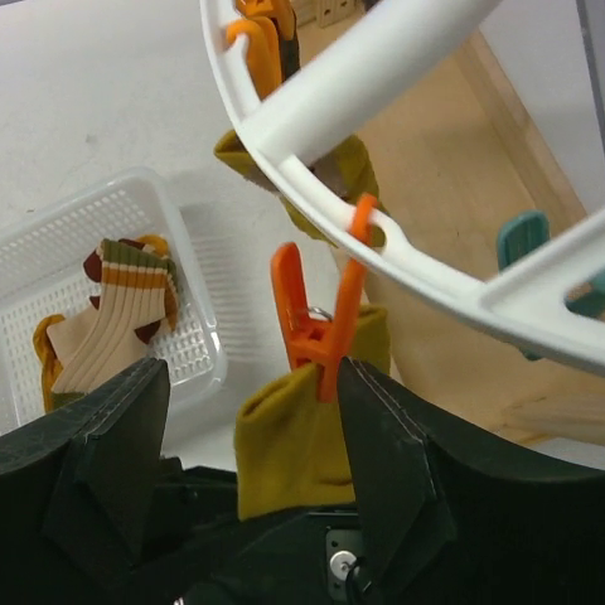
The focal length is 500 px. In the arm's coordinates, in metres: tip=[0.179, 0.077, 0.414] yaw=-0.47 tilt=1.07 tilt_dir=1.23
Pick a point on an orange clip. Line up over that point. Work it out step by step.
Orange clip: pixel (319, 340)
Where the gripper would land: (335, 385)
Error right in the picture ≈ 0.021 m, after correcting for the viewing angle (in raw pixels, the point is left of the landing spot)
Error up in the picture ≈ 0.008 m
Picture right, in the arm's axes = (cos(yaw), sin(yaw)) = (cos(-0.47), sin(-0.47)) = (0.892, -0.453)
Picture up, in the arm's axes = (-sin(yaw), cos(yaw)) = (0.453, 0.892)
Move = error right × picture right + error up × picture up = 0.021 × (0.892, -0.453) + 0.008 × (0.453, 0.892) = (0.022, -0.002) m
Goal = tip + move = (0.179, 0.077) + (0.022, -0.002) = (0.201, 0.075) m
Length of the move = √(0.022² + (-0.002)²) = 0.022 m
Lined up to begin with (within 0.02 m)? 0.022 ≥ 0.02, so no
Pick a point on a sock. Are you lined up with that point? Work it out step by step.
Sock: pixel (288, 437)
Where the gripper would land: (335, 385)
Error right in the picture ≈ 0.004 m
Error up in the picture ≈ -0.026 m
Picture right, in the arm's axes = (cos(yaw), sin(yaw)) = (cos(-0.47), sin(-0.47)) = (0.892, -0.453)
Picture up, in the arm's axes = (-sin(yaw), cos(yaw)) = (0.453, 0.892)
Move = error right × picture right + error up × picture up = 0.004 × (0.892, -0.453) + (-0.026) × (0.453, 0.892) = (-0.008, -0.025) m
Goal = tip + move = (0.179, 0.077) + (-0.008, -0.025) = (0.171, 0.052) m
Length of the move = √((-0.008)² + (-0.025)²) = 0.026 m
Lined up (within 0.02 m)? 0.026 ≥ 0.02, so no
